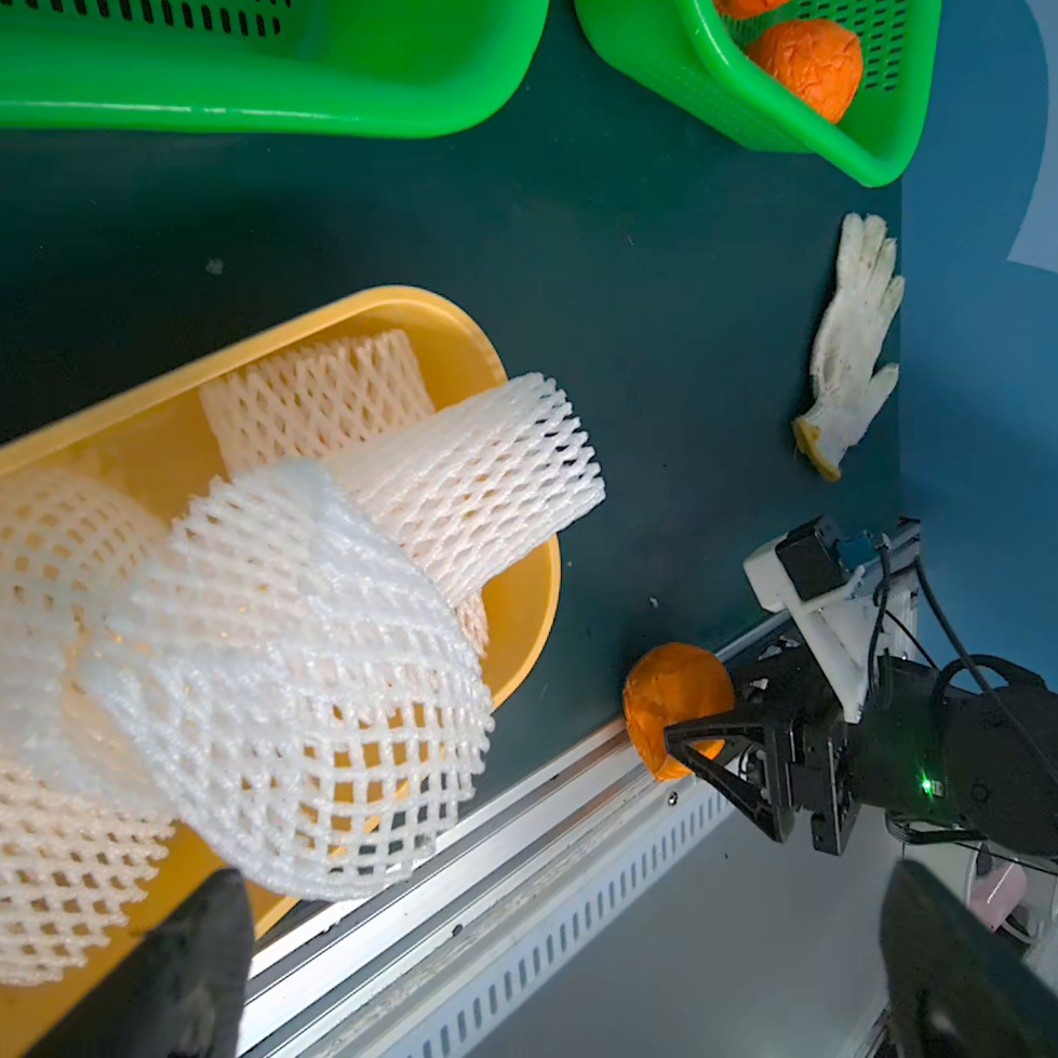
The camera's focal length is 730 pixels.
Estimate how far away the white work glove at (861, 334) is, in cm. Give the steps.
Physical size ~ 20.8 cm
Edges: (826, 478), (886, 232)
Size in the image = sqrt((886 - 826)**2 + (478 - 232)**2) = 253 px
Depth = focal length * physical size / size in the image = 730 * 20.8 / 253 = 60.0 cm
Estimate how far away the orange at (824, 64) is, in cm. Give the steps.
Physical size ~ 6.2 cm
Edges: (775, 26), (857, 90)
Size in the image = sqrt((857 - 775)**2 + (90 - 26)**2) = 104 px
Depth = focal length * physical size / size in the image = 730 * 6.2 / 104 = 43.5 cm
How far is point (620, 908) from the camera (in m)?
0.483
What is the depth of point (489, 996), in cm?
41.0
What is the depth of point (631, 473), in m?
0.446
